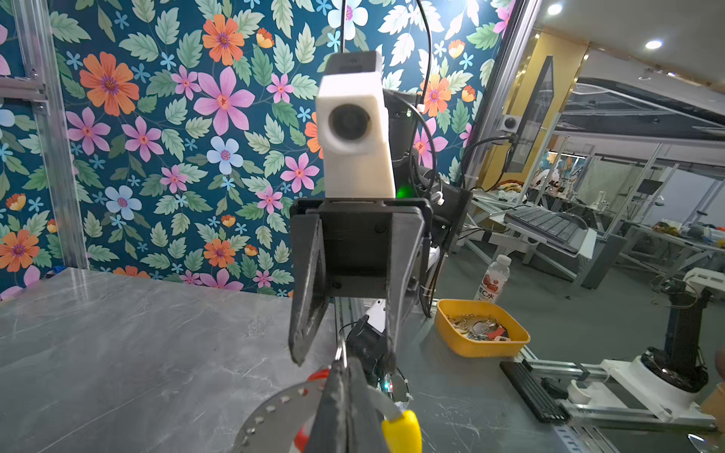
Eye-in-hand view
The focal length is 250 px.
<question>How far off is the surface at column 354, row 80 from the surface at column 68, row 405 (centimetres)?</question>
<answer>roughly 61.6 centimetres</answer>
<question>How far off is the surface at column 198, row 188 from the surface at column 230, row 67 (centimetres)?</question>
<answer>roughly 29.6 centimetres</answer>
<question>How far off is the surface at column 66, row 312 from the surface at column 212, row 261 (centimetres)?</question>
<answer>roughly 30.3 centimetres</answer>
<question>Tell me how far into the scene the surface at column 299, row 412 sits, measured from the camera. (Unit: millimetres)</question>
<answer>roughly 118 millimetres</answer>
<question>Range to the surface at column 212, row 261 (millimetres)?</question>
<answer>roughly 757 millimetres</answer>
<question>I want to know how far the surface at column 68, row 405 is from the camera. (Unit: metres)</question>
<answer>roughly 0.398 metres</answer>
